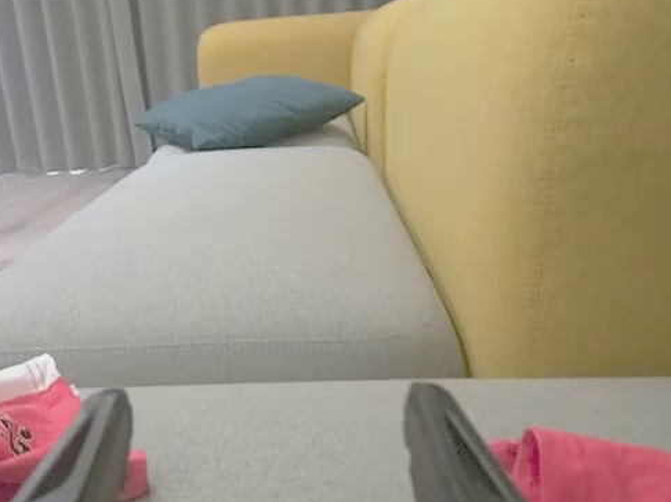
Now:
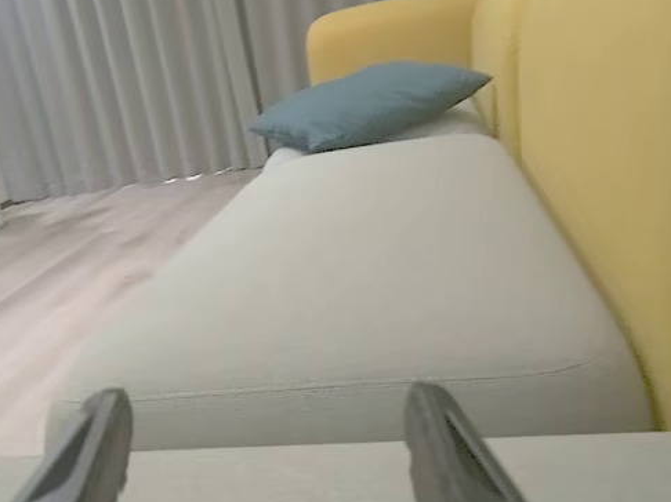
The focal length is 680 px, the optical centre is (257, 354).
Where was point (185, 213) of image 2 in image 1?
[66, 204]
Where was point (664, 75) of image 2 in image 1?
[485, 90]
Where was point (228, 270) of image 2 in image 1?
[104, 243]
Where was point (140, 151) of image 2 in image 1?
[22, 139]
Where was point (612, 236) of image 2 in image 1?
[445, 232]
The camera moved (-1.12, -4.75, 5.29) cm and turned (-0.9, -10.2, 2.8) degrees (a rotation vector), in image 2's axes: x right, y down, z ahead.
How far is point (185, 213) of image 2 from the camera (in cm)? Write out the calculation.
Same point in image 1: (66, 204)
Lens distortion: small
With the camera's turn undone = (66, 204) rotated by (0.9, 10.2, -2.8) degrees = (184, 204)
Disparity in y = 204 - 213 = -9 px, too small to triangulate
Estimated depth ~ 297.7 cm
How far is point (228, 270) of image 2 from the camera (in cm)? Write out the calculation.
Same point in image 1: (104, 243)
Lens distortion: small
With the camera's turn undone = (104, 243) rotated by (0.9, 10.2, -2.8) degrees = (222, 239)
Disparity in y = 239 - 270 = -31 px
Pixels from centre = 239 - 354 = -115 px
Depth = (focal length * move down - pixels from centre * move ahead) / disparity = (680 * (-4.75) - (-115) * 5.29) / (-31) = (-3230 - (-608.35)) / (-31) = -2621.65 / (-31) = 84.6 cm
